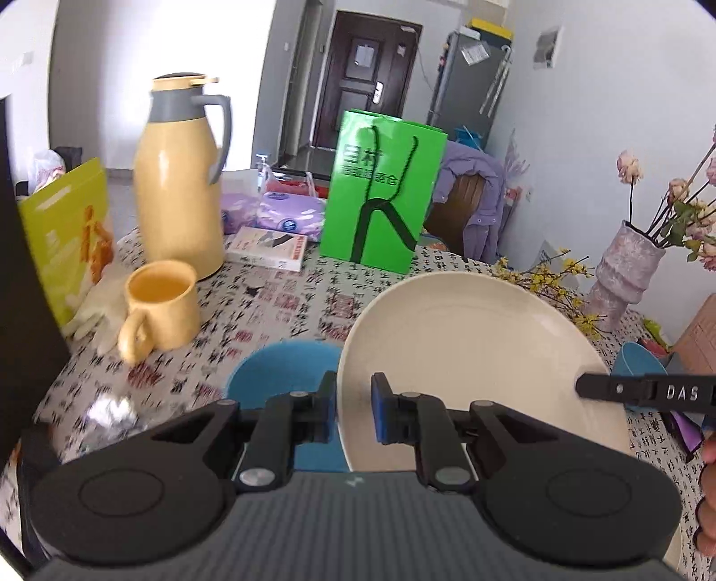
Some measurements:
Q1. Give the pixel coordinates of a yellow flask.
A1. x=179, y=179

Q2. Camera distance of the green bag seen at x=381, y=192? (Unit: inches) No need to be exact. Write numbers in words.
A2. twenty-one inches

Q3. Using depth, how far is pixel x=134, y=316 from pixel x=432, y=137? (Unit: inches) No need to be exact. Write numbers in words.
A3. nineteen inches

Q4. Pixel x=210, y=68 and pixel x=371, y=13: which one is nearer to the camera?
A4. pixel x=210, y=68

Q5. Are the camera and the yellow mug separated by more than 20 inches? Return a boolean.
A5. false

Q6. Locate a cream plate with one point.
A6. x=470, y=358

